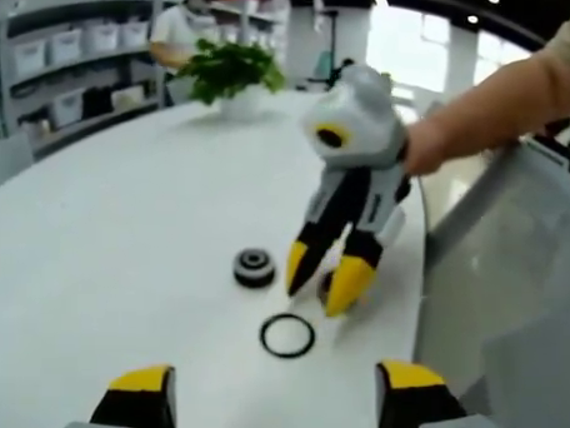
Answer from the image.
Input: How far does the camera sit from the spot at (224, 397)? Tell me briefly.
Output: 157 mm or so.
Input: What's the camera's distance to the spot at (201, 245)? Answer in a sentence.
Output: The spot at (201, 245) sits about 302 mm away.
Input: which one closer to camera, the spot at (96, 247) or the spot at (345, 249)? Answer in a sentence.
Output: The spot at (345, 249) is the nearer one.
Input: Would you say the spot at (151, 71) or the spot at (308, 96) is farther from the camera? Answer in a sentence.
Output: The spot at (151, 71) sits farther back.
